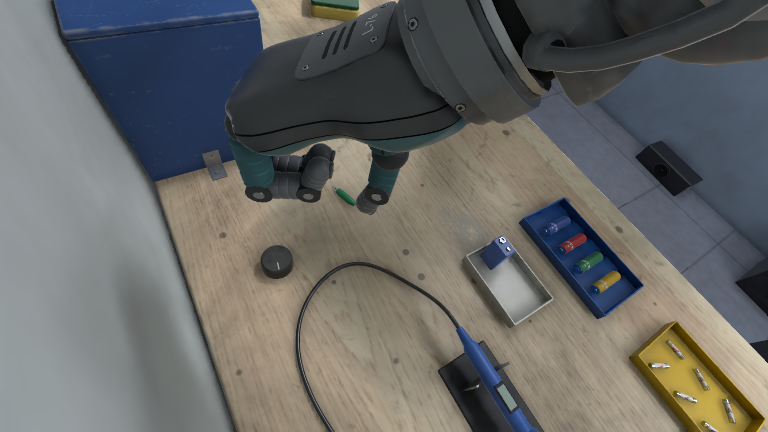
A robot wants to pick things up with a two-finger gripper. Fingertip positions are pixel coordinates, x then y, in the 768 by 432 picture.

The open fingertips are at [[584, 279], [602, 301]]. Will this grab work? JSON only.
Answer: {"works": true}

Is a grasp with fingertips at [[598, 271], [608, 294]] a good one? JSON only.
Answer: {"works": true}

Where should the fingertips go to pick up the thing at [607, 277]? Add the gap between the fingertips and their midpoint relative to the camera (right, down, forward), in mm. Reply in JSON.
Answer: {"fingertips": [[592, 273], [611, 294]], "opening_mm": 35, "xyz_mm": [303, 95, 484]}

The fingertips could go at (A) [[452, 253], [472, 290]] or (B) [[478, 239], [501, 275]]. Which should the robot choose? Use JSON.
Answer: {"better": "B", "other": "slips"}

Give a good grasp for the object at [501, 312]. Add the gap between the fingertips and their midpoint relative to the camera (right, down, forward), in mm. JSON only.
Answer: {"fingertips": [[477, 266], [518, 257]], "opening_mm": 64, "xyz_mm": [149, 60, 453]}

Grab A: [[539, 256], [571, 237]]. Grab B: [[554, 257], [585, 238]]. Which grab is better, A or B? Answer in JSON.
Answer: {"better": "B", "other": "finger_hits_object"}

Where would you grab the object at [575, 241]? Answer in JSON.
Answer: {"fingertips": [[560, 236], [577, 255]]}

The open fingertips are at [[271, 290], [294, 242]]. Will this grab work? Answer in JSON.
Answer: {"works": true}

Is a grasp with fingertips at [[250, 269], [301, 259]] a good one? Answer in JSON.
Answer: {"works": true}

